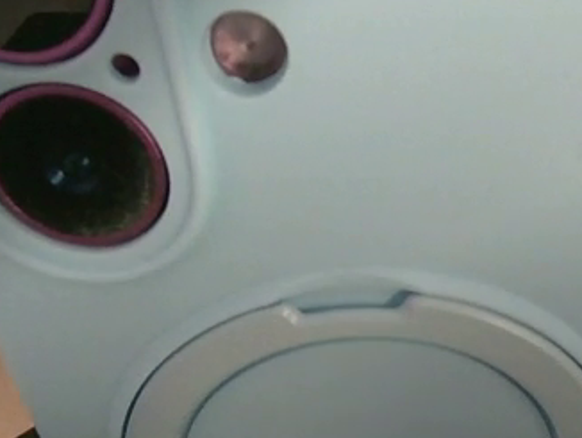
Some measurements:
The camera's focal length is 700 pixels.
Work out how far the pale blue silicone phone case seen at (506, 43) is from the camera's viewpoint. Use cm. -> Approximately 5.4 cm.
Under 2 cm from the camera, the blue cased phone seen at (381, 133)? Write 1 for yes and 0 for no. -> 0
How far does the camera sit from the point at (523, 306) in cm? -> It's about 6.6 cm away.
Find the distance between the point at (213, 319) and the camera. Use cm. -> Estimated at 6.9 cm.
please estimate depth for the point at (149, 422)
Use cm. -> About 7.6 cm from the camera.
